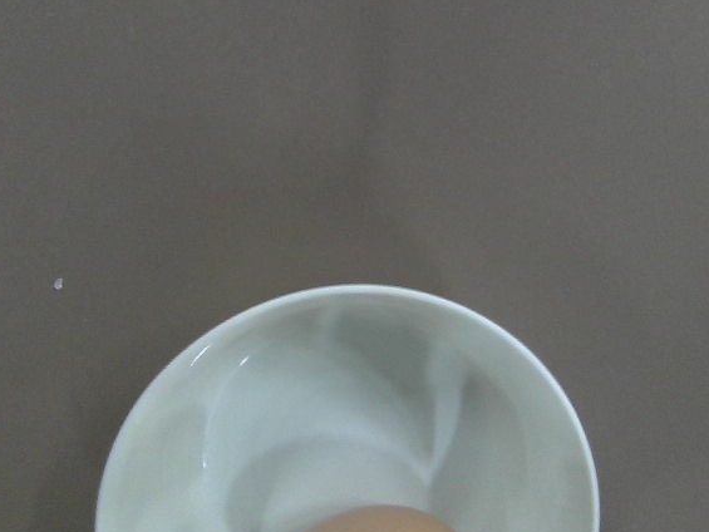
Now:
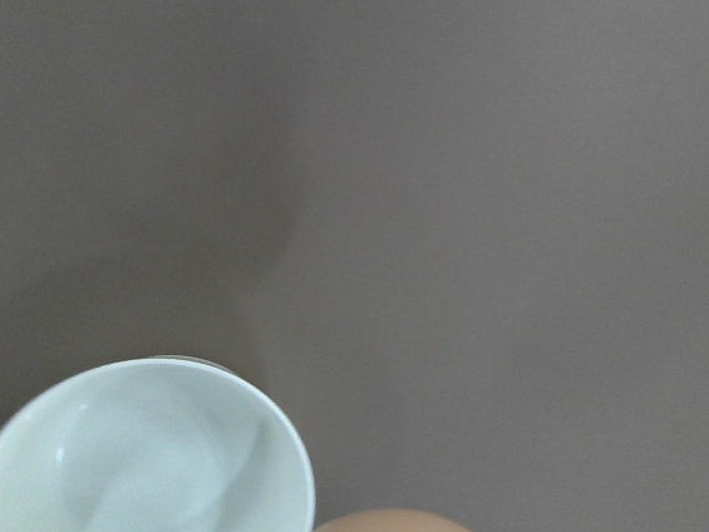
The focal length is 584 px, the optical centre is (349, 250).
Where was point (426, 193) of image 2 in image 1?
out of view
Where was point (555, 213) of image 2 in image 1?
out of view
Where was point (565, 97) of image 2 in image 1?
out of view
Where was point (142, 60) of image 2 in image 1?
out of view
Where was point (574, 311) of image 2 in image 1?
out of view
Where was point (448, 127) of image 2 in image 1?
out of view
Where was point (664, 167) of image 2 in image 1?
out of view
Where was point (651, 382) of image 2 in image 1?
out of view
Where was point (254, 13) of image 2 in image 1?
out of view
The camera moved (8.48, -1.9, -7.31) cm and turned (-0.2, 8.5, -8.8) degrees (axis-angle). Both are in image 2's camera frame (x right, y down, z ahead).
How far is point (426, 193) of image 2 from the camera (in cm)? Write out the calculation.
In image 1: out of view, so can't triangulate
Estimated depth: about 27.6 cm
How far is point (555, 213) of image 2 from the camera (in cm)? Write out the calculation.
In image 1: out of view, so can't triangulate
Estimated depth: about 29.0 cm
